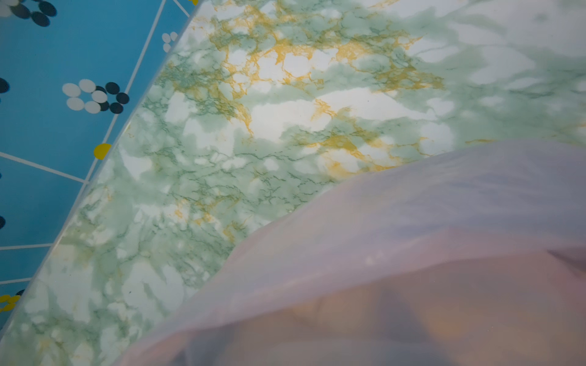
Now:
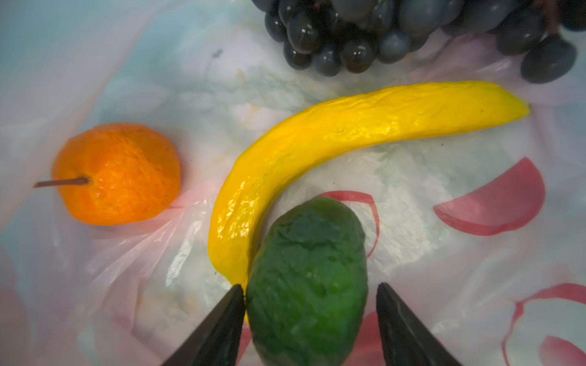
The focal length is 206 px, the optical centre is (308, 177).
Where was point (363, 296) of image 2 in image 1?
out of view
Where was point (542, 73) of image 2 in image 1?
out of view
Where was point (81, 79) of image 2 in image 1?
[240, 214]
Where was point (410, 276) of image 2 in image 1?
out of view
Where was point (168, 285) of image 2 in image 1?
out of view
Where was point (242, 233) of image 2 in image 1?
out of view
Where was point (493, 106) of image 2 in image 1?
out of view
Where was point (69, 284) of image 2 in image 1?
out of view
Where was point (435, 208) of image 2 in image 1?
out of view
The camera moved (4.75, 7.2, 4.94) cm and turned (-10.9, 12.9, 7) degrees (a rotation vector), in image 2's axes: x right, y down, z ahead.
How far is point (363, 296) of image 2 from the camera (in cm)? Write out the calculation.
Same point in image 1: out of view, so can't triangulate
Depth ≈ 8.0 cm
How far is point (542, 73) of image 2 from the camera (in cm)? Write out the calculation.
Same point in image 1: out of view, so can't triangulate
Depth ≈ 10.1 cm
